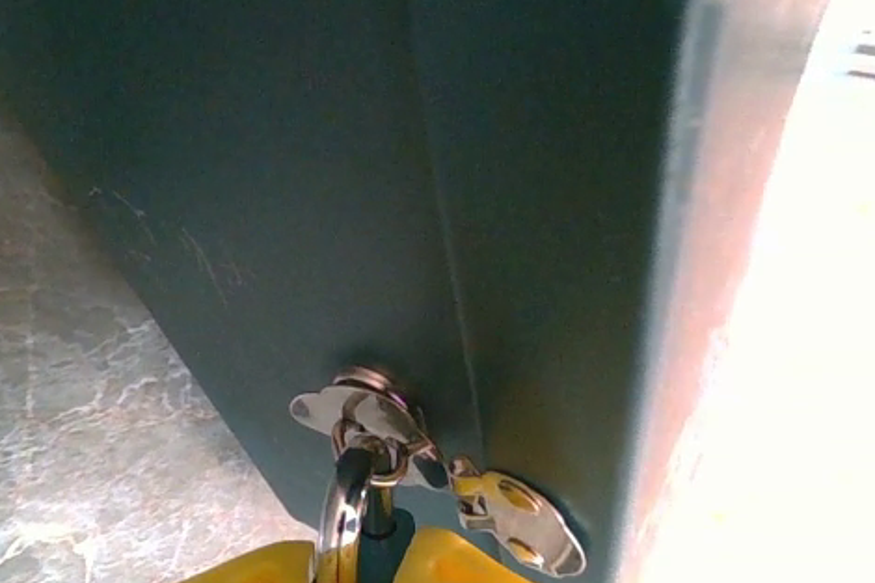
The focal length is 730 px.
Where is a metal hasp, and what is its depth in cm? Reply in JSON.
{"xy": [360, 403], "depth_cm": 8.0}
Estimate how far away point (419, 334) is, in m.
0.068
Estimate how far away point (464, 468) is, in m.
0.082
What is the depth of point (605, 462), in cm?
6.7
